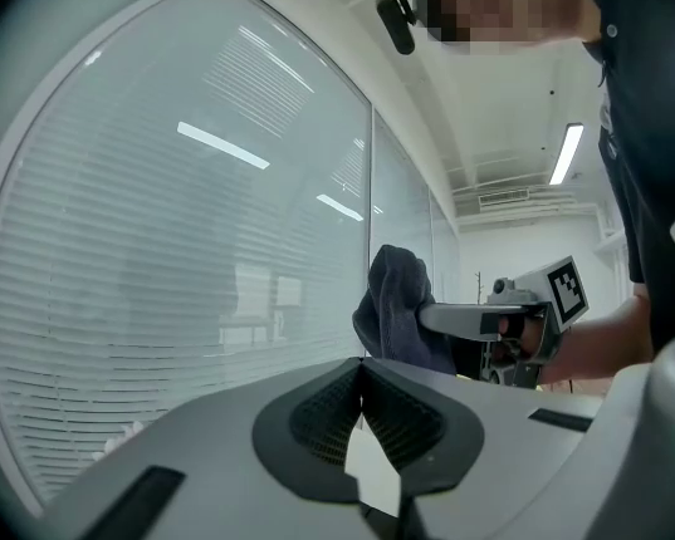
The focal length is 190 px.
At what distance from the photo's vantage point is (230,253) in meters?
0.40

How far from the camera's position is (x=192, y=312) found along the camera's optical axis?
344 millimetres

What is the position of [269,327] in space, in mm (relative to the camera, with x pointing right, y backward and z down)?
(-175, -470, 146)

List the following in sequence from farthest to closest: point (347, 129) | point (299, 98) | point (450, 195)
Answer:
1. point (450, 195)
2. point (347, 129)
3. point (299, 98)

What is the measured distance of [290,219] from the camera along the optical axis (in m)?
0.52

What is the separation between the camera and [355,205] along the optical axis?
0.73m

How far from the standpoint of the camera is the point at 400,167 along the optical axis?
1061 millimetres

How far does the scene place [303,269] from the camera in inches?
21.67

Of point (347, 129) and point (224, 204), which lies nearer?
point (224, 204)

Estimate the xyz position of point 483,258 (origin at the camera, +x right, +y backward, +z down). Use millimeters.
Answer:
(2597, -2816, -206)

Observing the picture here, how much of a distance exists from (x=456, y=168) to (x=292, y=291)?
3.20m

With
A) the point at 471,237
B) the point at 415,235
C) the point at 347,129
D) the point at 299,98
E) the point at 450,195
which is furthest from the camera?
the point at 471,237

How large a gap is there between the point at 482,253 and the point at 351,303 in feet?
11.00

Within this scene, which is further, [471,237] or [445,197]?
[471,237]

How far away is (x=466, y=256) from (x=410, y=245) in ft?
8.92

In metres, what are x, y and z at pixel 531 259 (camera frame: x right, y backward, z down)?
(3.239, -2.255, -0.164)

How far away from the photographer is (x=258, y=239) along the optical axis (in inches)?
17.82

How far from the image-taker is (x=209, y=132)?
0.34 meters

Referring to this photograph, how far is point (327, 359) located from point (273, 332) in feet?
0.75

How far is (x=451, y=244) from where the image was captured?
2138mm

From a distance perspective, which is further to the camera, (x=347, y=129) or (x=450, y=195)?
(x=450, y=195)

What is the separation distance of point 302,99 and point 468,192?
3450 mm

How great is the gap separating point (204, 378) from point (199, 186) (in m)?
0.41
